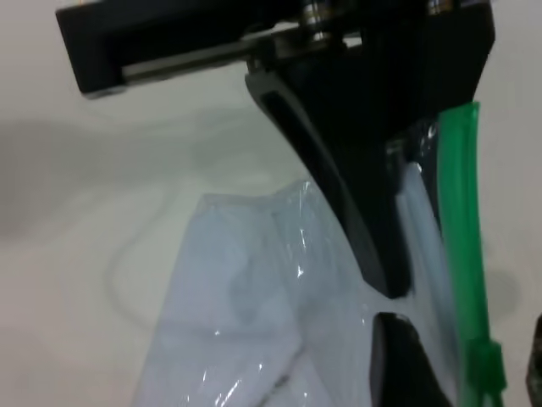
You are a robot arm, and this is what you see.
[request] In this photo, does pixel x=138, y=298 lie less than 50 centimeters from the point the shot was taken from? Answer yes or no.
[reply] Yes
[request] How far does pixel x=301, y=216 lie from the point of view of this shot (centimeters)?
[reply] 33.0
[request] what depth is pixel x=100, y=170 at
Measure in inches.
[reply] 14.6
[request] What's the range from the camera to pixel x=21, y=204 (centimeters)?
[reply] 36.8
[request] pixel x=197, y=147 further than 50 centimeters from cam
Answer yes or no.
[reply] No
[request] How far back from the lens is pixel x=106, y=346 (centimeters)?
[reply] 30.4
